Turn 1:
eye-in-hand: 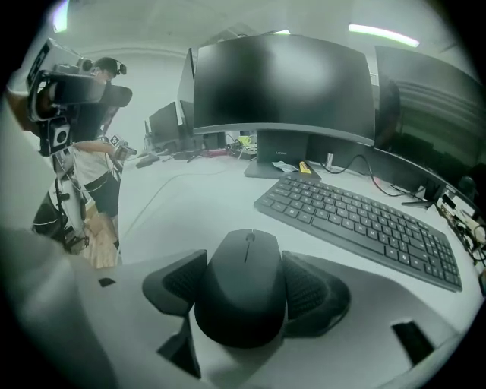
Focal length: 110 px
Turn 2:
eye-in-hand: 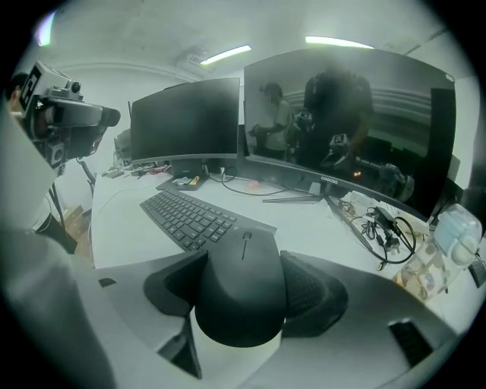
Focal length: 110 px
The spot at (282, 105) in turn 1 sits twenty-four centimetres from the camera.
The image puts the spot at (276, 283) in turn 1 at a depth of seven centimetres.
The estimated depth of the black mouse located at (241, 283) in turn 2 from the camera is eight centimetres.
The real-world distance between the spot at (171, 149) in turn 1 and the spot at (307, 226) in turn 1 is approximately one hundred thirty-one centimetres.
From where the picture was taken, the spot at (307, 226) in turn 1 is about thirteen centimetres away.
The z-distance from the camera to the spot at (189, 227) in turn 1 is fifteen centimetres.
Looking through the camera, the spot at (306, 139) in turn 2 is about twenty-six centimetres away.
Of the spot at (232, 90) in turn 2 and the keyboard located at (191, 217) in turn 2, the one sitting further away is the spot at (232, 90) in turn 2.
